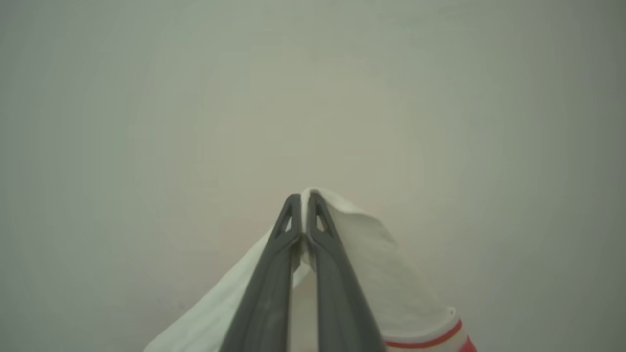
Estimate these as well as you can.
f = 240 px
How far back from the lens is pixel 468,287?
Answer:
approximately 35.8 cm
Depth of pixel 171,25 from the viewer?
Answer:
approximately 33.1 cm
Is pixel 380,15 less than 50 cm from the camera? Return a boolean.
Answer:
true
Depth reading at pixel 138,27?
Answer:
approximately 33.0 cm
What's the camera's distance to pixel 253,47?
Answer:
approximately 33.4 cm
